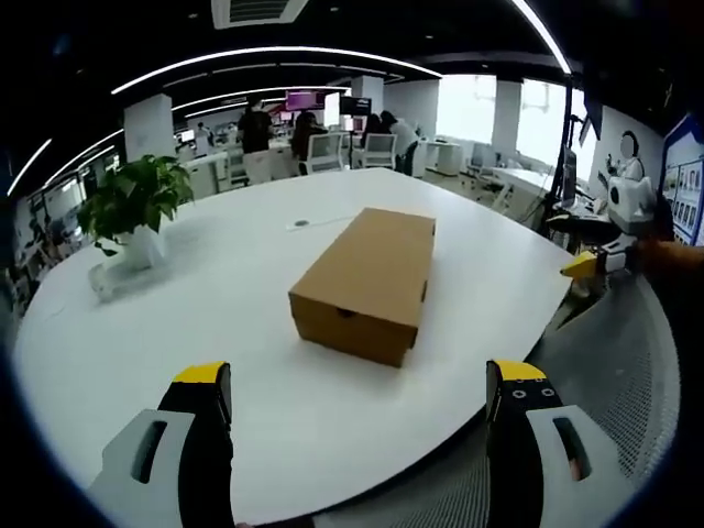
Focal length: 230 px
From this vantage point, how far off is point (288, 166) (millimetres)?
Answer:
2860 millimetres.
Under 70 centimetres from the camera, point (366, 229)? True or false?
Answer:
True.
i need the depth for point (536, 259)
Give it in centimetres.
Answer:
50.8 centimetres.
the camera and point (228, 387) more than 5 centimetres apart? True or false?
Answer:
True.
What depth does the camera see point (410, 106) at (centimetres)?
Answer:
537.2 centimetres.
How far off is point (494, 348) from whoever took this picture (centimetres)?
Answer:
29.7 centimetres.
